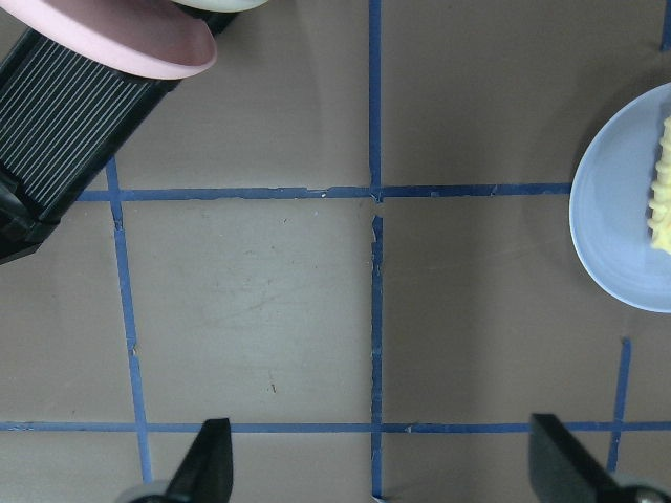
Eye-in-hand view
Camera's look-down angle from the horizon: 77°
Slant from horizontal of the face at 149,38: 79°
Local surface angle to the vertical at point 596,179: 74°
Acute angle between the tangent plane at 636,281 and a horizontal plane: 22°
